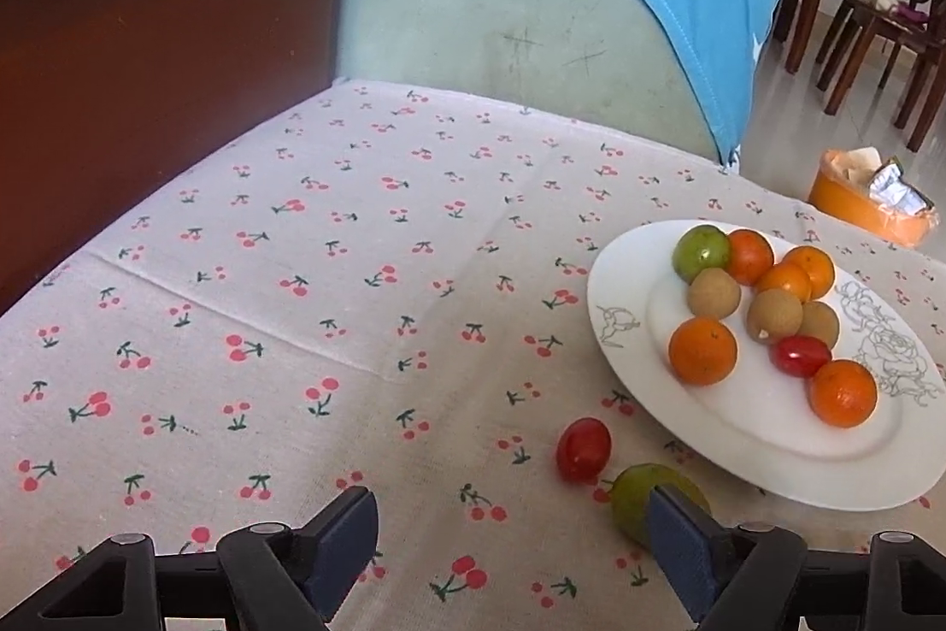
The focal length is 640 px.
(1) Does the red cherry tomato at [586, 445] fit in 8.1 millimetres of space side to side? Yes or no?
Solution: no
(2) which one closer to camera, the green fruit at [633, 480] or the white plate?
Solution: the green fruit
